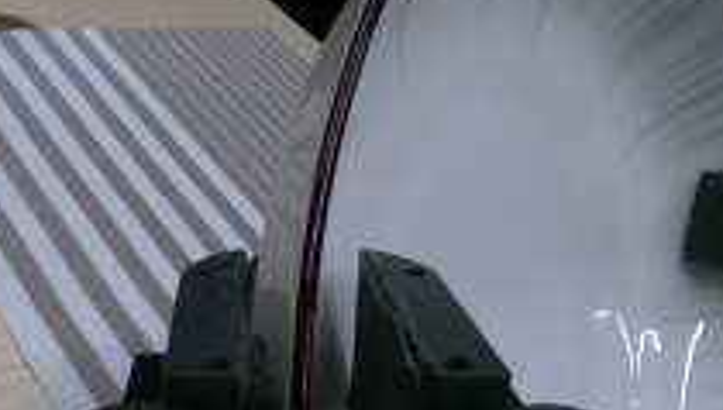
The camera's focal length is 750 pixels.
1. camera distance: the spot at column 614, row 366 less than the spot at column 98, row 353? Answer yes or no.
Yes.
2. camera distance: the spot at column 259, row 187 less than the spot at column 459, row 284? Answer yes or no.
No.
3. camera distance: the spot at column 105, row 222 less than the spot at column 469, row 246? Answer yes or no.
No.
4. Can you tell how far the spot at column 545, row 315 is from the camera (m)?
~0.181 m.
5. distance from the spot at column 459, row 284 to the spot at column 614, row 366 (m)?
~0.054 m.
